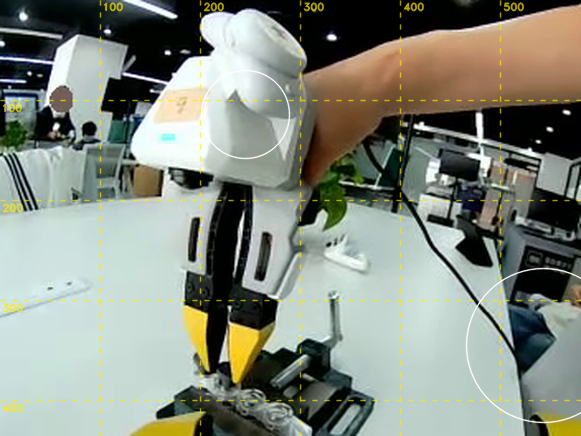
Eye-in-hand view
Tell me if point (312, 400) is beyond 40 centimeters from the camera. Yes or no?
No.
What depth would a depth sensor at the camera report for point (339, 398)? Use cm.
27.2 centimeters.
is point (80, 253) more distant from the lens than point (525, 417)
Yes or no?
Yes.
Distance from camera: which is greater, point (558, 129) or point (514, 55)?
Point (558, 129).
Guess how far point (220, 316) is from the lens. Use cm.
21.1 centimeters.
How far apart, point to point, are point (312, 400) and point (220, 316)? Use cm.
11.0 centimeters.
